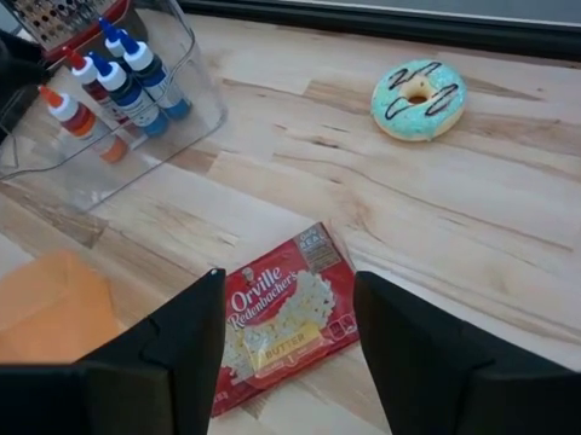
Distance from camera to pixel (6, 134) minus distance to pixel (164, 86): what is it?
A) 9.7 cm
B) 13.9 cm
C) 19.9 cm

B

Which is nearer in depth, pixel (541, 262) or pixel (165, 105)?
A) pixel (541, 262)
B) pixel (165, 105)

A

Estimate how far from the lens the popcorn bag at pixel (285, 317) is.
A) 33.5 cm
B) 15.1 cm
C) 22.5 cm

A

